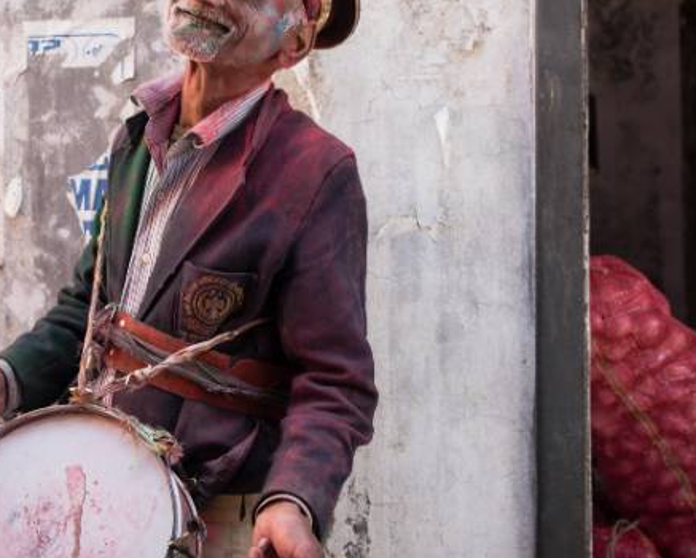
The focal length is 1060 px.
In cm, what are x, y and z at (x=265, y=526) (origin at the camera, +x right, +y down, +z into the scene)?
(-14, 42, 180)

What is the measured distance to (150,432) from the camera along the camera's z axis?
1.92 metres

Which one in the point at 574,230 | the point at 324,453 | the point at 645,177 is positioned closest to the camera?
the point at 324,453

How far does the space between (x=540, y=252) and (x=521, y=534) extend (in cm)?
79

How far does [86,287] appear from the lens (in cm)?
244

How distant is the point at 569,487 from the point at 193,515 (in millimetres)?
1385

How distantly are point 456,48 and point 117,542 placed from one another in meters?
1.76

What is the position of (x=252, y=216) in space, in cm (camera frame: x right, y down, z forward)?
(-19, -12, 207)

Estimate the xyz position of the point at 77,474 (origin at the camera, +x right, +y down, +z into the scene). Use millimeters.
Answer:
(-490, 353, 1912)

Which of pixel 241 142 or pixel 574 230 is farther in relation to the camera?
pixel 574 230

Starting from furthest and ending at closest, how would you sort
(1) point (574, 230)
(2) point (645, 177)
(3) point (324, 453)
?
(2) point (645, 177) → (1) point (574, 230) → (3) point (324, 453)

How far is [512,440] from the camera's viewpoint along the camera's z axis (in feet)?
9.89

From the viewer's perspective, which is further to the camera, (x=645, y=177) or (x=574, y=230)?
(x=645, y=177)

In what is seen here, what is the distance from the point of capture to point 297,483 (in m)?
1.86

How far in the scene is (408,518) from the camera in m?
3.07

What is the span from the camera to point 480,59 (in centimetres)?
300

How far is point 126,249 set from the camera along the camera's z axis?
2.22 metres

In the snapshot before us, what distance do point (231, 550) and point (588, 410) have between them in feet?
4.00

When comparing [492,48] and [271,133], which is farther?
[492,48]

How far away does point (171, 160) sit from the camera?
2.18 metres

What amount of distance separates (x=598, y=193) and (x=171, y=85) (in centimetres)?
419

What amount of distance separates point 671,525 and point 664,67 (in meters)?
3.26

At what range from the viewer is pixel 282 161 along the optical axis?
2.15 m
